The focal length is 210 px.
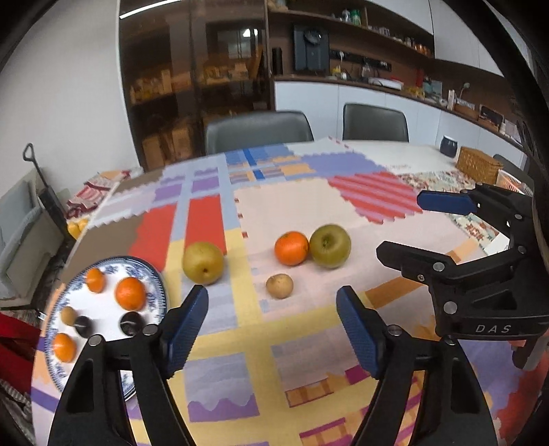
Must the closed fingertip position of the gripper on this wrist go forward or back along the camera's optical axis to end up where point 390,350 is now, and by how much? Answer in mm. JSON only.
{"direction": "back", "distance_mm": 68}

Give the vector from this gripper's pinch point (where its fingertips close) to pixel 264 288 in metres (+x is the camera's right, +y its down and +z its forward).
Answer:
(-0.008, 0.025, 0.097)

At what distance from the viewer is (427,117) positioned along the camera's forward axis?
3.997 feet

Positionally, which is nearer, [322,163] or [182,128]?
[322,163]

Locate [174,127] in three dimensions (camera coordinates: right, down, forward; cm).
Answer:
(-62.1, -67.4, 111.1)

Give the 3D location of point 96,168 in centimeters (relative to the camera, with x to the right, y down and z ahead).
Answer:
(-139.1, -51.2, 118.6)

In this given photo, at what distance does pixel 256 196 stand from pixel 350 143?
0.467 m

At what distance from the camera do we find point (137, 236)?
31.0cm

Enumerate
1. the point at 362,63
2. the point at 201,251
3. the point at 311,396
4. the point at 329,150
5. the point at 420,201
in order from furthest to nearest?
the point at 362,63 > the point at 329,150 > the point at 201,251 > the point at 420,201 > the point at 311,396

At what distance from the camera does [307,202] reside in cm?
35.9

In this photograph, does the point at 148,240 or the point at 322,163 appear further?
the point at 322,163

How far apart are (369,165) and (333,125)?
0.809 meters

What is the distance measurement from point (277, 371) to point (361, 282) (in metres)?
0.136

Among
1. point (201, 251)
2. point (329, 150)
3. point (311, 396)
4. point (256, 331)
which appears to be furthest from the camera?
point (329, 150)

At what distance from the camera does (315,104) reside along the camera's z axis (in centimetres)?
103.2

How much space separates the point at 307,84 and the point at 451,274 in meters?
1.217

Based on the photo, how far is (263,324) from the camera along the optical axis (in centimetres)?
19.4

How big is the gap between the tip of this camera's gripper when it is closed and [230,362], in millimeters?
96

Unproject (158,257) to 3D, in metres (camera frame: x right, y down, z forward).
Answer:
(-0.162, 0.034, 0.270)

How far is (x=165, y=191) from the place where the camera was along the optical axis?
0.432m

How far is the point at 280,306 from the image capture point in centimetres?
20.9

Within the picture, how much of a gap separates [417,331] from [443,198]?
5.41 inches

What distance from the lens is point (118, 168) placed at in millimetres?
1266

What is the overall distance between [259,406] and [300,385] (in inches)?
1.55

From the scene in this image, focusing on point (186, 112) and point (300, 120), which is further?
point (186, 112)

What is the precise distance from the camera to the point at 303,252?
0.771ft

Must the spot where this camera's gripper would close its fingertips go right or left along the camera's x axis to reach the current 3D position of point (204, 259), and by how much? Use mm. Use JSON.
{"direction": "left", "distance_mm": 70}
